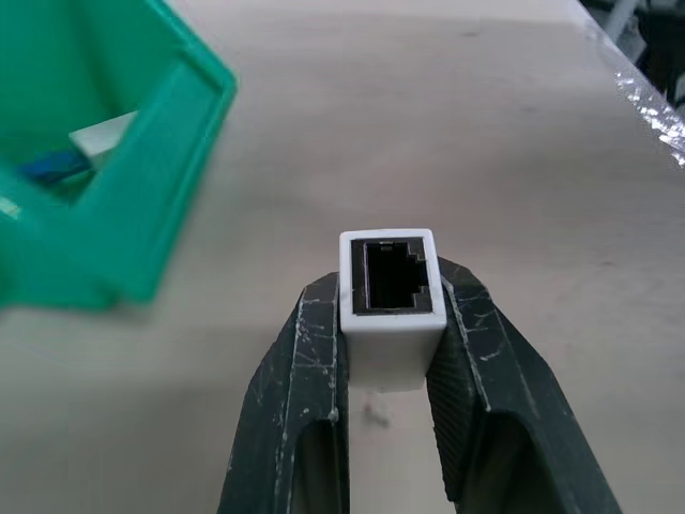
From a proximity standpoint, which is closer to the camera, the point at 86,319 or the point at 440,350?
the point at 440,350

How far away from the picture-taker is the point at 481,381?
0.198ft

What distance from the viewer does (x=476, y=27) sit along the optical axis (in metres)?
0.28

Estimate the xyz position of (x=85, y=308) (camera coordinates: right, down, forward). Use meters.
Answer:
(-0.081, 0.016, 0.133)

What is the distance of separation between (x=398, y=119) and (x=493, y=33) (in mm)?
132

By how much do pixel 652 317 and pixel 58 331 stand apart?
0.19 metres

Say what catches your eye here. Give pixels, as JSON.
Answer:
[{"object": "white coupler", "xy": [391, 304]}]

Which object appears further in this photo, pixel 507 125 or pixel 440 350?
pixel 507 125

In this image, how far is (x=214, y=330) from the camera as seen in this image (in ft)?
0.42

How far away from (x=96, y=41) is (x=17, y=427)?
0.458 ft

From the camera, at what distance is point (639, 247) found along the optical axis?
156 millimetres

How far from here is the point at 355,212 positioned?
16.4 centimetres

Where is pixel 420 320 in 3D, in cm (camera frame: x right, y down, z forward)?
(1.3, 1.0, 7.1)

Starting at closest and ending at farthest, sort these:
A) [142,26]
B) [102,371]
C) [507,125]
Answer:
[102,371] < [142,26] < [507,125]

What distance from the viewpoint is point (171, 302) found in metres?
0.14

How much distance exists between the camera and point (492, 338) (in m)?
0.07

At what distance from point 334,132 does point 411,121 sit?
0.128 ft

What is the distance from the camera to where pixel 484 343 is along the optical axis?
6.6cm
